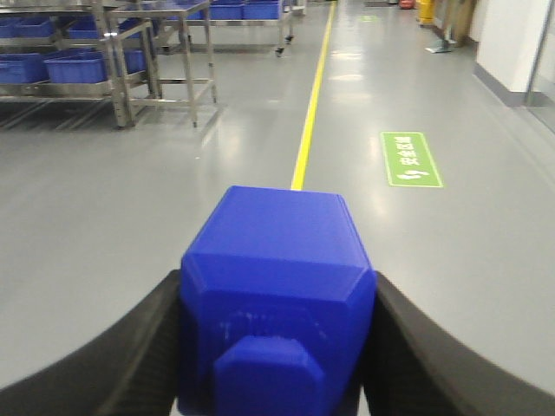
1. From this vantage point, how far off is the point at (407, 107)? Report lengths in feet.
10.8
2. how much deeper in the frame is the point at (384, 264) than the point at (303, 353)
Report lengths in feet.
5.2
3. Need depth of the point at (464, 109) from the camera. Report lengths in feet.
10.5
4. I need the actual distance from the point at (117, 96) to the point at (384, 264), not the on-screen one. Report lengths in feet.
7.2
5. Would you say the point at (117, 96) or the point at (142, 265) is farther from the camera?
point at (117, 96)
